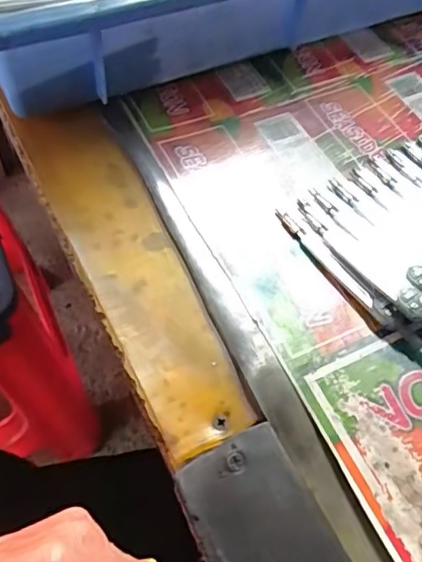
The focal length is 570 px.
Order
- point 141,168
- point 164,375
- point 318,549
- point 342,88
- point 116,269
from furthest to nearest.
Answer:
point 342,88
point 141,168
point 116,269
point 164,375
point 318,549

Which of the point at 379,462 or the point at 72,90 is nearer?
the point at 379,462

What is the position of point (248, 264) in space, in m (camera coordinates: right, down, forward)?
(0.021, -0.010, 0.314)

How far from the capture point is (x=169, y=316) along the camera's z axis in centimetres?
29.9

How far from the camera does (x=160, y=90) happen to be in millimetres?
387

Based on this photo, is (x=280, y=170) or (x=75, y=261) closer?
(x=75, y=261)

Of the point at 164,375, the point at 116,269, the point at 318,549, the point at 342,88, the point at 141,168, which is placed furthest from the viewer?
the point at 342,88

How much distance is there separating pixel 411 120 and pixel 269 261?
6.61 inches

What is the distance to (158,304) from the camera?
0.302 meters

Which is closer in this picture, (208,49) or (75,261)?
(75,261)

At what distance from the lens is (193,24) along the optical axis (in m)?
0.344

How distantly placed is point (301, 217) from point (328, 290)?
0.050 meters

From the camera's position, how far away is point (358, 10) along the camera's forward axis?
1.323ft

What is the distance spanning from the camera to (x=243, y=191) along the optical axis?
34.4cm

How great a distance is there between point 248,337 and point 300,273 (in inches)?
2.06

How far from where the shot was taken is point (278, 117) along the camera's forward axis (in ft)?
1.257

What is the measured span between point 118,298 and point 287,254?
9.8cm

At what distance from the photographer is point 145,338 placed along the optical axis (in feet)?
0.954

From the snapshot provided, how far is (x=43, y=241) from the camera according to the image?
1.093 meters

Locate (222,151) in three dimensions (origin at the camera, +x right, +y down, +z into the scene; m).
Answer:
(0.008, -0.085, 0.365)

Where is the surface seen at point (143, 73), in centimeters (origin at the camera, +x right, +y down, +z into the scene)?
(-4.5, -13.9, 37.1)

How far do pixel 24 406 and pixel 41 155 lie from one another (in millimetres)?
438

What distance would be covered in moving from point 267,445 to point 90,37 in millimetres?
238
